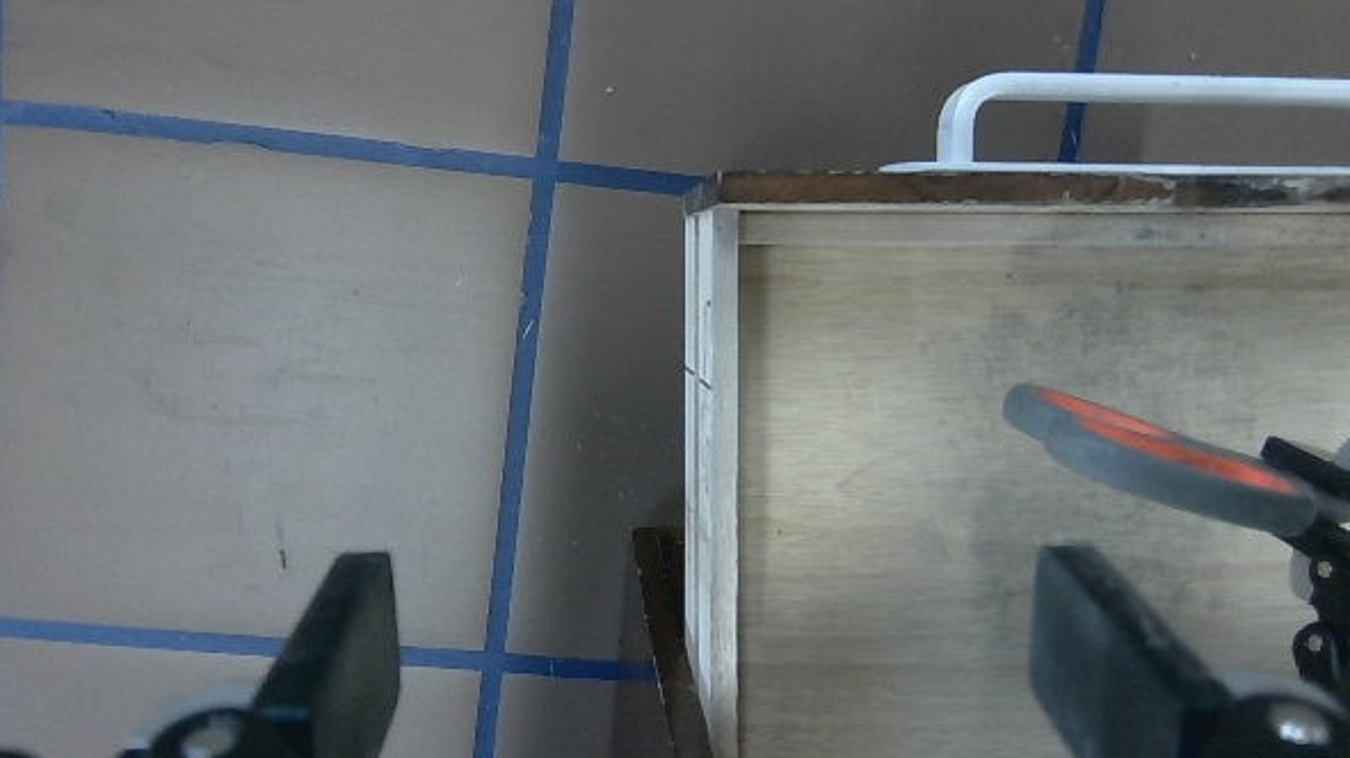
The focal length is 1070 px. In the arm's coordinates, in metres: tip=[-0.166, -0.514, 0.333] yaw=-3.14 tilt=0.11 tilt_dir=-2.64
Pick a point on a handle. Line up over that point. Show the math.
Handle: pixel (1008, 85)
Going straight down, the gripper lands at: (610, 274)
Offset right in the picture ≈ 0.123 m
Offset up in the picture ≈ 0.078 m
Picture right, in the arm's axes = (cos(yaw), sin(yaw)) = (cos(-3.14), sin(-3.14)) = (-1.000, -0.002)
Picture up, in the arm's axes = (-sin(yaw), cos(yaw)) = (0.002, -1.000)
Move = offset right × picture right + offset up × picture up = 0.123 × (-1.000, -0.002) + 0.078 × (0.002, -1.000) = (-0.123, -0.078) m
Goal = tip + move = (-0.166, -0.514) + (-0.123, -0.078) = (-0.289, -0.592) m
Distance to move = √((-0.123)² + (-0.078)²) = 0.146 m
Already lined up (within 0.02 m)? 0.146 ≥ 0.02, so no
